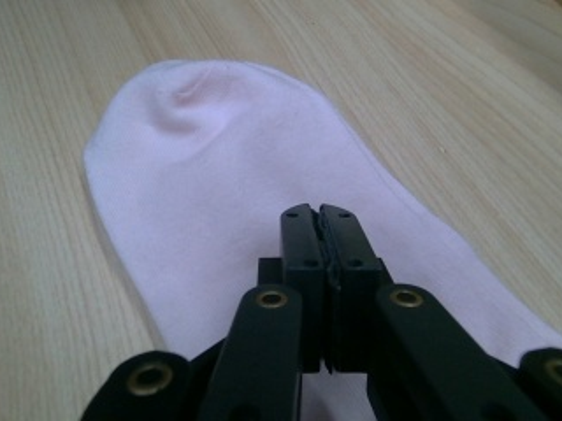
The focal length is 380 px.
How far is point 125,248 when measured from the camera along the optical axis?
11.6cm

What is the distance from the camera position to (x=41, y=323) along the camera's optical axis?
105 millimetres

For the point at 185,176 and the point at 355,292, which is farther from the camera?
the point at 185,176

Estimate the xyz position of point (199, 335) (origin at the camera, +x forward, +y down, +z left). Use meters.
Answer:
(0.104, 0.034, 0.022)

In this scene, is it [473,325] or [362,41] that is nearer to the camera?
[473,325]

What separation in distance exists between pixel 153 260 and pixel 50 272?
30mm

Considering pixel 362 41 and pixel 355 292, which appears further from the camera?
pixel 362 41

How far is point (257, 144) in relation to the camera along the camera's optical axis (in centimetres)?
13.3

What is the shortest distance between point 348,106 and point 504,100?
0.201ft

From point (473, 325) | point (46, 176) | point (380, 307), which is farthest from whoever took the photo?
point (46, 176)

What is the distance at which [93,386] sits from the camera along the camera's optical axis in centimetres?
9.8

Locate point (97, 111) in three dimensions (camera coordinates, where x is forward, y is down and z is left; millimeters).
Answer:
(141, -37, 68)

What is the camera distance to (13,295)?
108mm

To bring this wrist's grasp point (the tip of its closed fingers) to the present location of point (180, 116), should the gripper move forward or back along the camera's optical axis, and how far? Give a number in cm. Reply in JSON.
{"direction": "forward", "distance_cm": 2.4}

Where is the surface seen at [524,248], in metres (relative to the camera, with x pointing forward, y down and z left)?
(0.118, 0.012, -0.076)

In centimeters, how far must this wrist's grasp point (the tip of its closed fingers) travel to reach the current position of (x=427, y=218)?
3.9

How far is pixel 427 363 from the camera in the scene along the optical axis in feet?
0.150

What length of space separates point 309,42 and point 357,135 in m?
0.052

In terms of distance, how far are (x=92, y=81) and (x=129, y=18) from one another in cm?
3.9

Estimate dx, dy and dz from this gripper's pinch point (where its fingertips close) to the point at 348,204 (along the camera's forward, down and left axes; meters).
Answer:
(0.012, -0.008, -0.013)

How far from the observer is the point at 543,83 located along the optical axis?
0.496 feet

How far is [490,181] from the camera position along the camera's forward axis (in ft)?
0.423

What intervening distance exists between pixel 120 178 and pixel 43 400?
6.7cm

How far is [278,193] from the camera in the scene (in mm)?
125

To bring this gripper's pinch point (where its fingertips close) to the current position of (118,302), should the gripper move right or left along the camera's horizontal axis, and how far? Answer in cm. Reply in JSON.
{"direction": "left", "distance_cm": 5.5}

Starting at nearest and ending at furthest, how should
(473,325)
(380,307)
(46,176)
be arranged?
(380,307) < (473,325) < (46,176)

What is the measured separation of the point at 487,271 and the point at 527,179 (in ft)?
0.130
